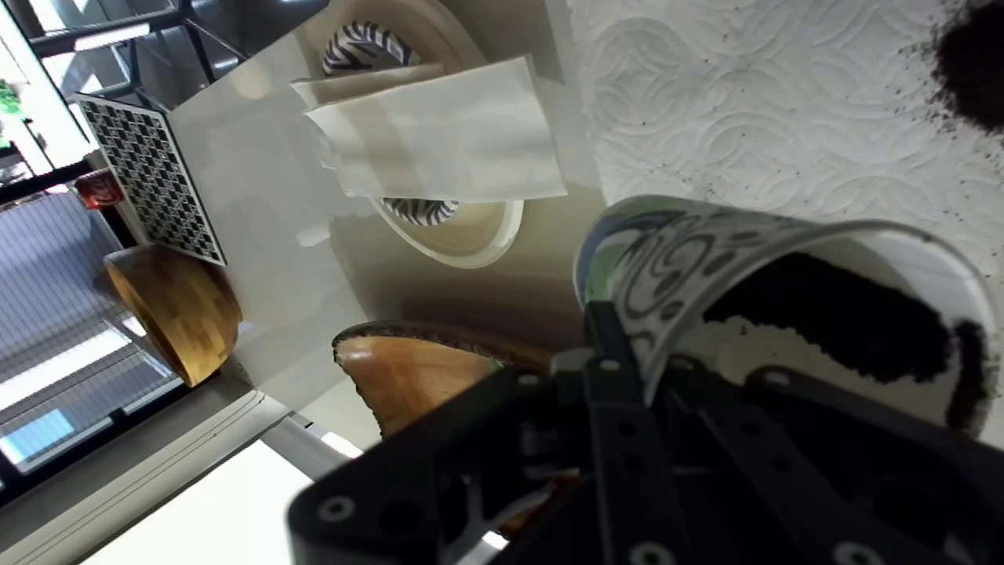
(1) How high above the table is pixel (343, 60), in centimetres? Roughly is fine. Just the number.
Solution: 3
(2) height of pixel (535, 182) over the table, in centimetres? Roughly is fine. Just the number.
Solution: 3
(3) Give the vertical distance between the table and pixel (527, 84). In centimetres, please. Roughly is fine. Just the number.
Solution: 3
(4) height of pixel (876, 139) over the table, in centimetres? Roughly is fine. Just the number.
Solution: 0
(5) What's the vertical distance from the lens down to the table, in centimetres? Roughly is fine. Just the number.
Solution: 26
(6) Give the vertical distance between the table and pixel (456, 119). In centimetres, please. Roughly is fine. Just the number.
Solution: 4
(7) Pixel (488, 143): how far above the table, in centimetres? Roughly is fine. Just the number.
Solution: 3
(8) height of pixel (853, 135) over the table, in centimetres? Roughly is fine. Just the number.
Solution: 0
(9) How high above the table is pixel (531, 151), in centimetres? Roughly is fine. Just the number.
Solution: 3
